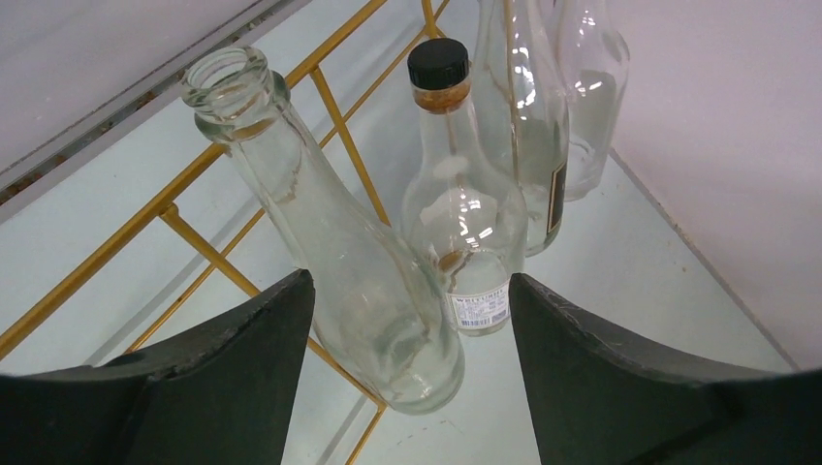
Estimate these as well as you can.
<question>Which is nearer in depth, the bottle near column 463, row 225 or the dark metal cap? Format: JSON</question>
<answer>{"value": "dark metal cap"}</answer>
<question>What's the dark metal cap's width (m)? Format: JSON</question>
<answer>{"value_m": 0.027}</answer>
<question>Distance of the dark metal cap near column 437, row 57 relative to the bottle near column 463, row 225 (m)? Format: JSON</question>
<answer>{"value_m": 0.116}</answer>
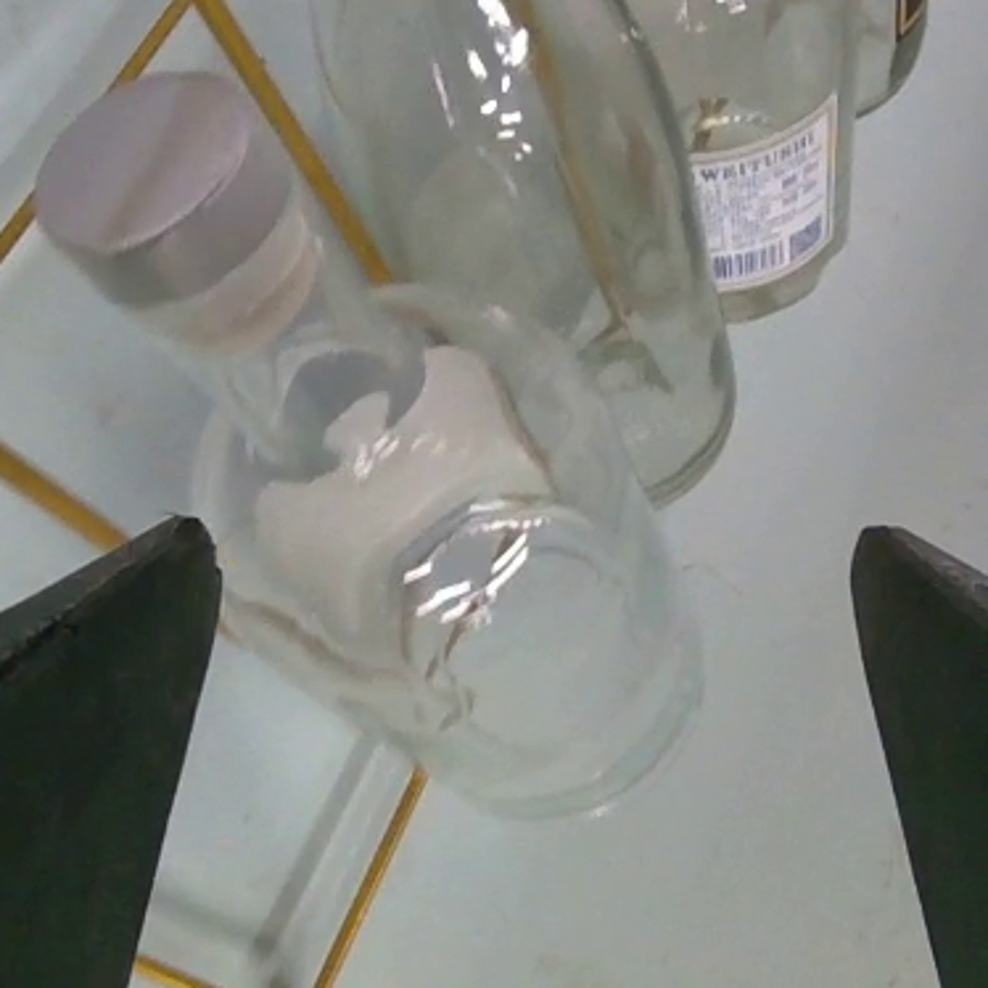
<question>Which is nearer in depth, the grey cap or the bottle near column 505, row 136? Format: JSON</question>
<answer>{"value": "grey cap"}</answer>
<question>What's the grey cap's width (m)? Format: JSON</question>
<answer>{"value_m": 0.031}</answer>
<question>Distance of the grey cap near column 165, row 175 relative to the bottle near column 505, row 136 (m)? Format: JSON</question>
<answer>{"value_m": 0.112}</answer>
